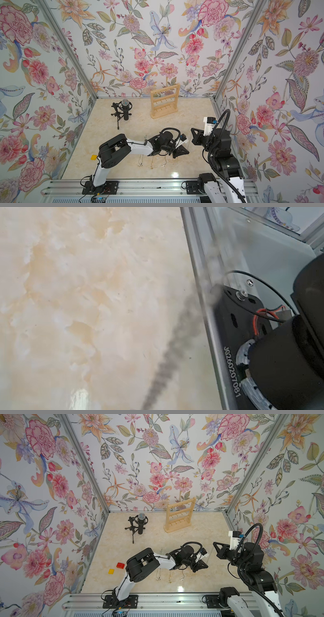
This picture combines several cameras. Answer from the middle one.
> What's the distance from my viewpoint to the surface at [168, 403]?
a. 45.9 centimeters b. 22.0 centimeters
b
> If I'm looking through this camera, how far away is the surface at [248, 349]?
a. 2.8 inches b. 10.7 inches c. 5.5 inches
b
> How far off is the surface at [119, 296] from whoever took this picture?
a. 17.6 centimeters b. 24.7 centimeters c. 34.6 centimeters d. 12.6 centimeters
b
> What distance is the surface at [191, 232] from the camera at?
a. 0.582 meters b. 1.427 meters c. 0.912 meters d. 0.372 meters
d
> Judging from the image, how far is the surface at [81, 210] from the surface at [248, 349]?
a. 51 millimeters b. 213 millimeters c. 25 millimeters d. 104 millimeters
b
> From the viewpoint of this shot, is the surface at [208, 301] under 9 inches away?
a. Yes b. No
b
